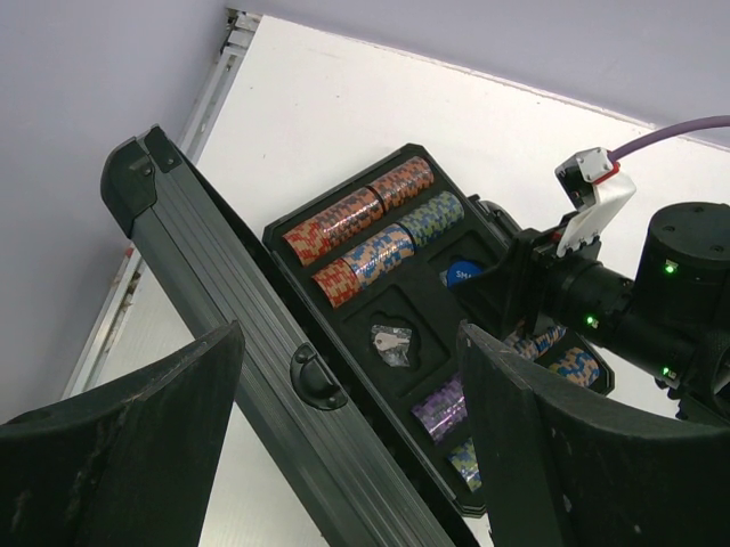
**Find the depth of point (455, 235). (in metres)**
The depth of point (455, 235) is 0.471 meters.

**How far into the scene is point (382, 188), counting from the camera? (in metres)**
Measured from the camera, point (382, 188) is 0.461 meters away.

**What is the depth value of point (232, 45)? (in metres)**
The camera's distance to point (232, 45) comes out to 0.607 meters.

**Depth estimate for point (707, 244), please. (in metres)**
Looking through the camera, point (707, 244) is about 0.254 meters away.

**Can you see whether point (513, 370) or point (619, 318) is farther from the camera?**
Checking point (513, 370) against point (619, 318), the farther from the camera turns out to be point (619, 318).

